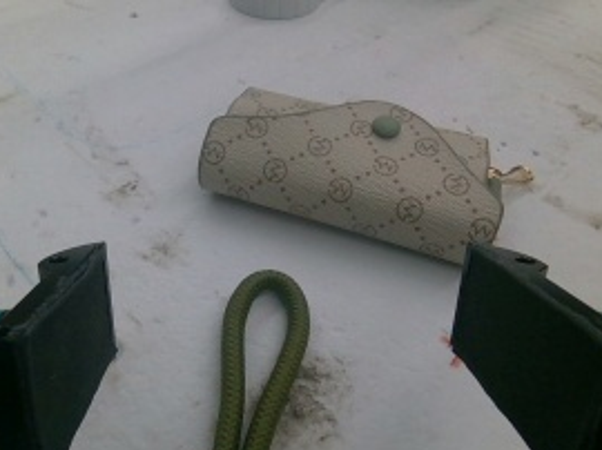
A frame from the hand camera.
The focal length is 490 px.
[request] In the real world, how long is the pouch? Report lengths in centimetres. Roughly is fine. Just the number.
[reply] 11
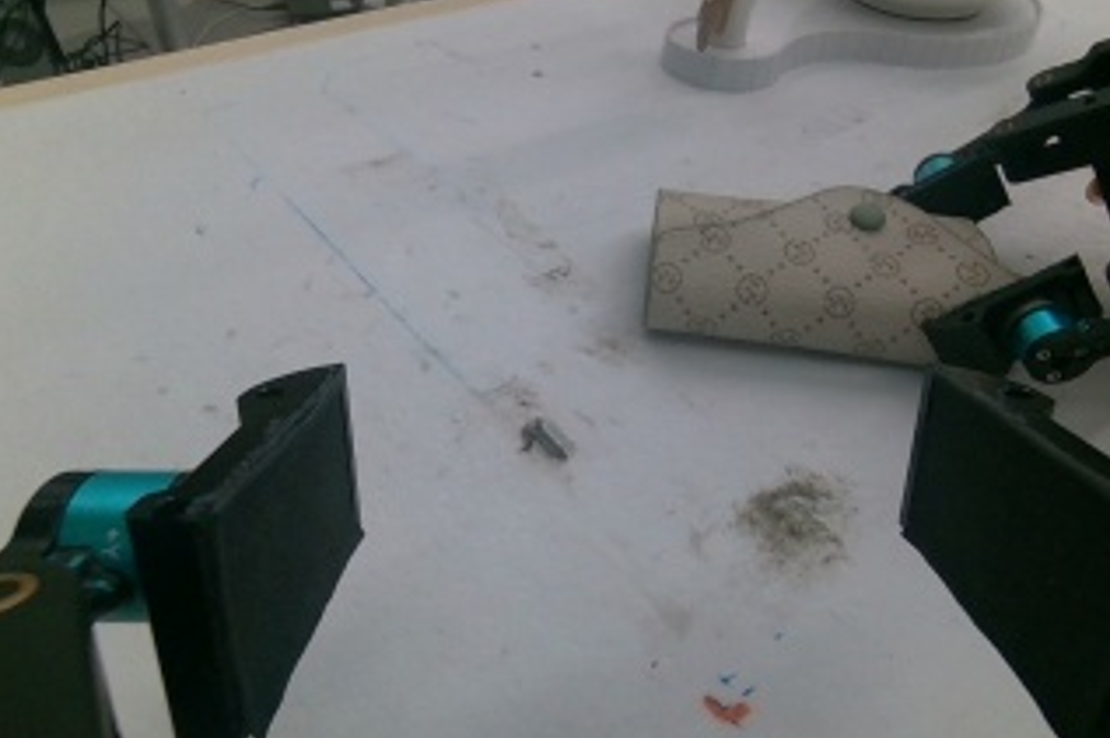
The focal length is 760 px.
[request] In the real world, how long is the beige patterned key case? Report lengths in centimetres. Roughly is fine. Just the number.
[reply] 10
